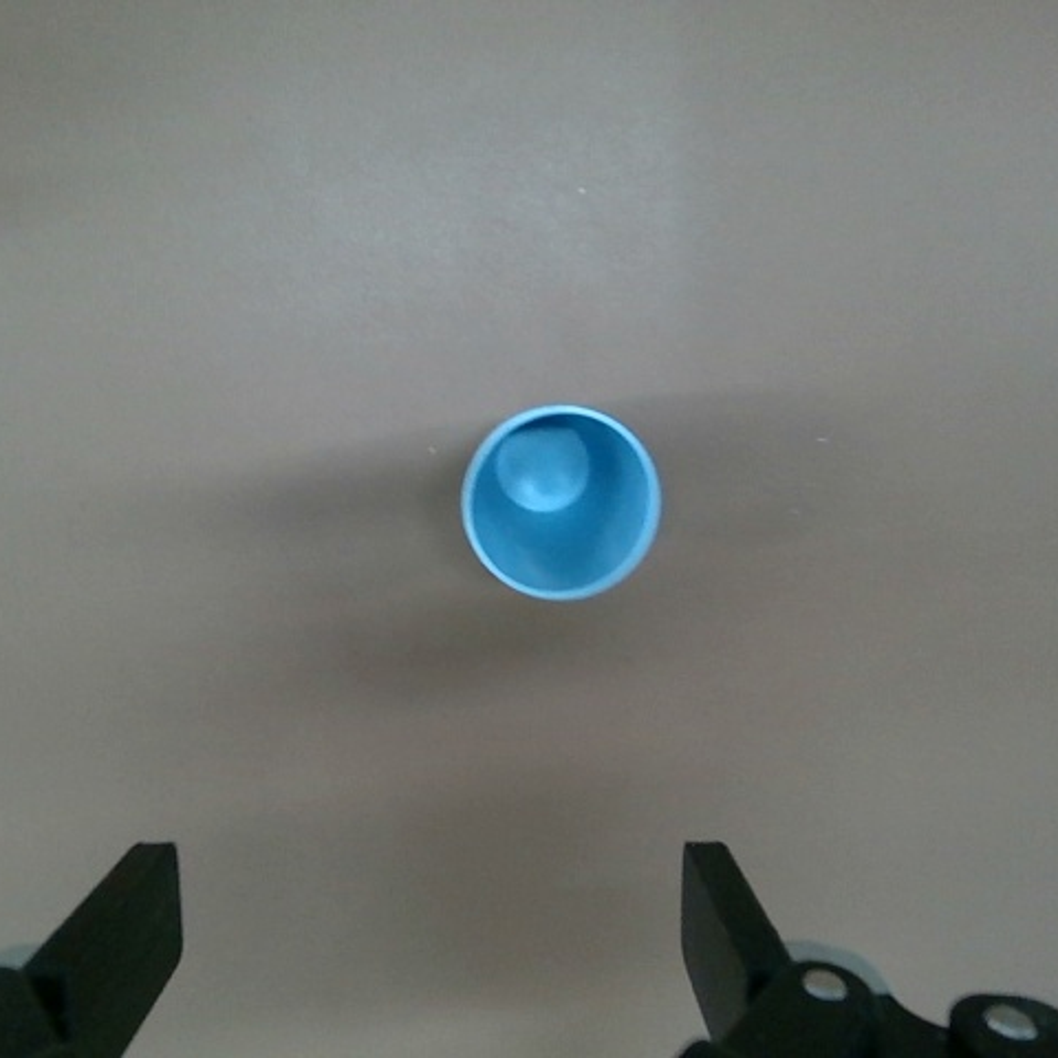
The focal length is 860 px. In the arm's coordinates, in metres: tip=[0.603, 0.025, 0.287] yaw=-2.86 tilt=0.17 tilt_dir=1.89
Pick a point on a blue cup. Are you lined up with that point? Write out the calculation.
Blue cup: at (560, 490)
Where the gripper would land: (463, 510)
Offset right in the image: about 0.051 m
Offset up in the image: about 0.011 m
Image right, in the arm's axes = (cos(yaw), sin(yaw)) = (cos(-2.86), sin(-2.86)) = (-0.961, -0.278)
Image up, in the arm's axes = (-sin(yaw), cos(yaw)) = (0.278, -0.961)
Move = offset right * image right + offset up * image up = 0.051 * (-0.961, -0.278) + 0.011 * (0.278, -0.961) = (-0.046, -0.025) m
New position = tip + move = (0.603, 0.025) + (-0.046, -0.025) = (0.557, 0.000) m
Distance to move = sqrt((-0.046)^2 + (-0.025)^2) = 0.052 m
Lined up (within 0.02 m)? 0.052 >= 0.02, so no
